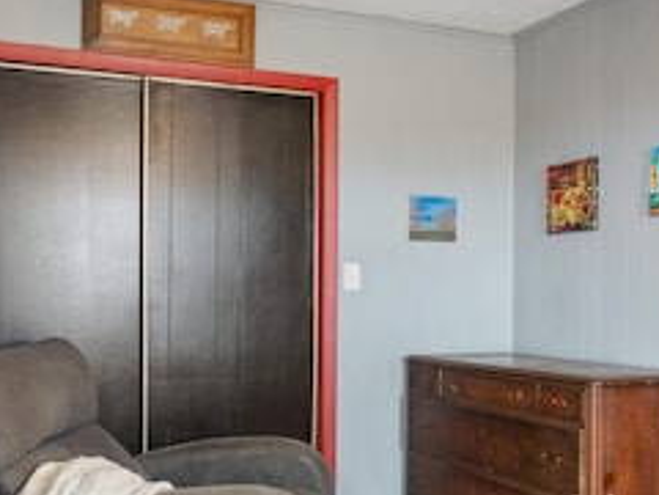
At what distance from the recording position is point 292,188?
3.69 metres

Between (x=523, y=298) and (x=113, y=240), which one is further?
(x=523, y=298)

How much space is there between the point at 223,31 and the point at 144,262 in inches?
39.5

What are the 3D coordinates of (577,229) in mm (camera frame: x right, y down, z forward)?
(1044, -66, 3609)

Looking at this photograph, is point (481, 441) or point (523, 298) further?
point (523, 298)

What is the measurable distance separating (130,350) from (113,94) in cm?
103

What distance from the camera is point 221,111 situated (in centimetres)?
358

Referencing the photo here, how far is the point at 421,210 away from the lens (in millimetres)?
3903

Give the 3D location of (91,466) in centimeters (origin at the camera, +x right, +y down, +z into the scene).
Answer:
(-61, 56, 209)

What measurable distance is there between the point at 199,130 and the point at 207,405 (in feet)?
3.76

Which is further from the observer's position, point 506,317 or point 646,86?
point 506,317

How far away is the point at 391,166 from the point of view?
3.87 meters

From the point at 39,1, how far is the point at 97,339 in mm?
1320

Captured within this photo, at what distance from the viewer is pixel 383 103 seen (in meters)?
3.87

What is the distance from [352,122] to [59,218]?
4.43ft

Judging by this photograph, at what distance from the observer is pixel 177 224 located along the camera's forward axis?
3457 millimetres

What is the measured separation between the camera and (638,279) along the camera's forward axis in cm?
329

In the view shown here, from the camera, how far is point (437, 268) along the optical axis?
391cm

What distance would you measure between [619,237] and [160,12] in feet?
6.65

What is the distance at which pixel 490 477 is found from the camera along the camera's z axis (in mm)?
3162

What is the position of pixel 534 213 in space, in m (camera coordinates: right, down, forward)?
(0.93, -0.15, 3.90)
